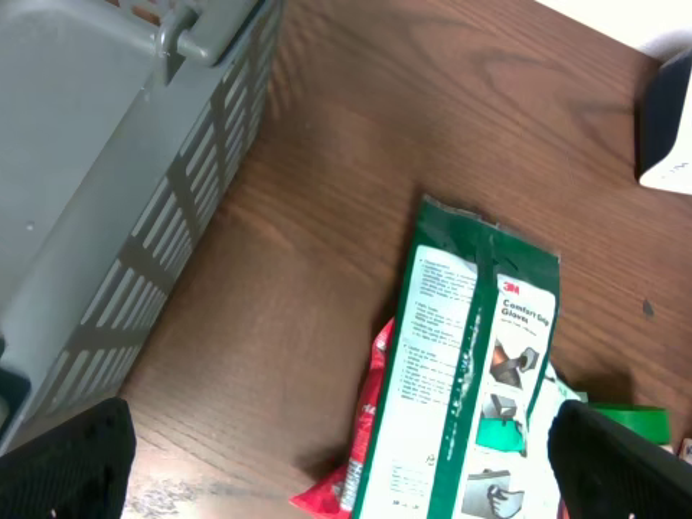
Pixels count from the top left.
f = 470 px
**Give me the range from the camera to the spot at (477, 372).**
35.0 cm.

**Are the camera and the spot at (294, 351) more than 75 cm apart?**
No.

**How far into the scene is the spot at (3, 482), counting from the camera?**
6.3 cm.

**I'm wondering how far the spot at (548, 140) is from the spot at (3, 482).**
48.3 cm.

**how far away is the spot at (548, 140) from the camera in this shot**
45.5 cm.

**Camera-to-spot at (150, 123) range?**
18.1 cm.

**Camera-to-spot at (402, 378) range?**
33.8 cm.

